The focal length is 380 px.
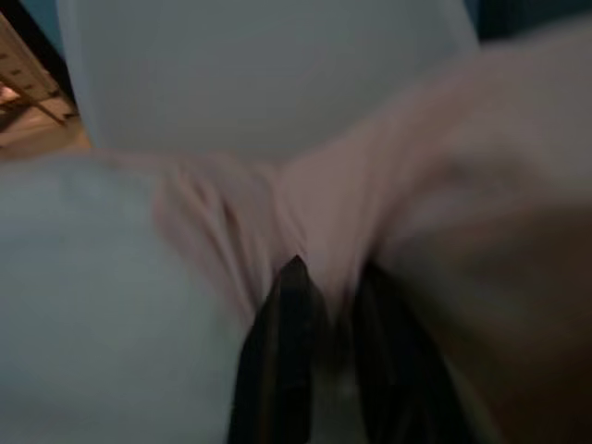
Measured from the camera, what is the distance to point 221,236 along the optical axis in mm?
112

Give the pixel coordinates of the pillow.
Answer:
(112, 305)

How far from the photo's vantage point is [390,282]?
83 millimetres

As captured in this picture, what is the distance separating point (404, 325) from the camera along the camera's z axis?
0.08 m

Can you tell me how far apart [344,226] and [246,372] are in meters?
0.04

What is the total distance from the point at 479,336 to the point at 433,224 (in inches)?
1.17

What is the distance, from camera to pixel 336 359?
9.0cm

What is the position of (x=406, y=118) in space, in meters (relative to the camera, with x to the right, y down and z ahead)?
(0.028, -0.025, 0.096)

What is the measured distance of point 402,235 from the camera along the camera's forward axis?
3.52 inches

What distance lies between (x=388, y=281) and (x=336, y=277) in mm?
13

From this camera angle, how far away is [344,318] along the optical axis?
3.47 inches

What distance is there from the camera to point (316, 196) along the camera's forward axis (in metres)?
0.10

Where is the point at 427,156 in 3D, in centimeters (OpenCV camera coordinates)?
(3.1, -1.4, 8.9)

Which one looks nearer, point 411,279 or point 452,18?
point 411,279

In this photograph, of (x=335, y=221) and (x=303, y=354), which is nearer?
(x=303, y=354)

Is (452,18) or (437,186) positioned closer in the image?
(437,186)

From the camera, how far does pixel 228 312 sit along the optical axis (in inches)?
4.21
